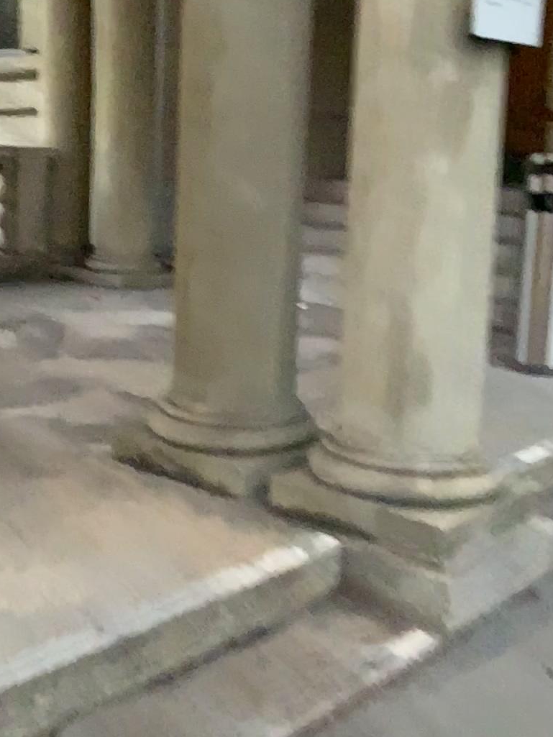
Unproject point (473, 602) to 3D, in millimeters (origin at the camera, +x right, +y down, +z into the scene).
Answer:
(516, 614, 3149)

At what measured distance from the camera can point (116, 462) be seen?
3.84m

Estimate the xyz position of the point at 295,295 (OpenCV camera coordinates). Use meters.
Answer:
(0.06, -0.23, 3.67)

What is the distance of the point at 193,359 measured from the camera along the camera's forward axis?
12.1 feet

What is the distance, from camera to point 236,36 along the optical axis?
11.3 feet

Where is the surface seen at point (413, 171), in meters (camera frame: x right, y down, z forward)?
(0.37, -0.54, 3.12)

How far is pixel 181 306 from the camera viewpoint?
12.0ft

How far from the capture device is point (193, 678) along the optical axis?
2.74 m

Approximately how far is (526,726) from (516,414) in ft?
7.49

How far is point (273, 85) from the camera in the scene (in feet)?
11.4

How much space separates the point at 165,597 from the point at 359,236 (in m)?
1.12

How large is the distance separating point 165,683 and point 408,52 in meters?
1.73

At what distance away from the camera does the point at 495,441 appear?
4.52 metres

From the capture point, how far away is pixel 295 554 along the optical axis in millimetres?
3188

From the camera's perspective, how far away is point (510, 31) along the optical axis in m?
3.07
